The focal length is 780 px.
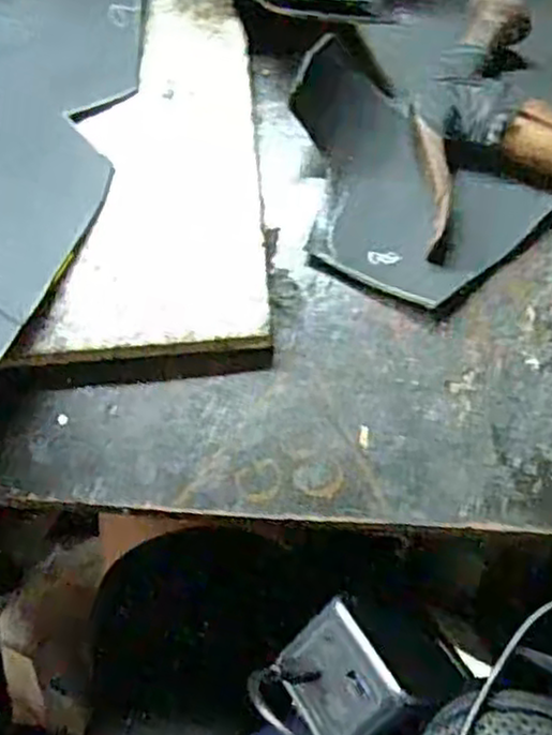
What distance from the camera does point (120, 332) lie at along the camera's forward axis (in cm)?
32.4

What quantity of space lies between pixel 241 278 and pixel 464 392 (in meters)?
0.104

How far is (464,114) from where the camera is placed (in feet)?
1.096

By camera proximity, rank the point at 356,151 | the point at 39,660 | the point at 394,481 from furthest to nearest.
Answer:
the point at 39,660
the point at 356,151
the point at 394,481

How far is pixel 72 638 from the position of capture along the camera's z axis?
52.8cm

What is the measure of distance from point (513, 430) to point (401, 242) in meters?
0.092

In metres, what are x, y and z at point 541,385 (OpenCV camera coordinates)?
(0.108, 0.007, 0.330)

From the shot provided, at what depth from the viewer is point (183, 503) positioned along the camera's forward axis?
32.5cm

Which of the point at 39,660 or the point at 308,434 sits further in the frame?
the point at 39,660

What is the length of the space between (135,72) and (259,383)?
0.512 feet

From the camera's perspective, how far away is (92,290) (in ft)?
1.080

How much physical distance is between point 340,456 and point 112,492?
3.81 inches

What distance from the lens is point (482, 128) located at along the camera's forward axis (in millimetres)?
333

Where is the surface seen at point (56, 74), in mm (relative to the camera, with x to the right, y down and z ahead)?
(-101, -135, 346)

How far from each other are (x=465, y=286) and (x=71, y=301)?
0.551ft

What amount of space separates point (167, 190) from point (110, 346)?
0.075 metres

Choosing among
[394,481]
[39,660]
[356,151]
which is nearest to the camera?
[394,481]

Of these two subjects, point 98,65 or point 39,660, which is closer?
point 98,65

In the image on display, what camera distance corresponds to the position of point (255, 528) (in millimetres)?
556

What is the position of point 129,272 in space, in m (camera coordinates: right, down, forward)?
(-0.064, -0.042, 0.334)

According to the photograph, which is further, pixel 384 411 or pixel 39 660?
pixel 39 660

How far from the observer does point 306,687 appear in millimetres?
340

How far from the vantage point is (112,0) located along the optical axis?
352 mm
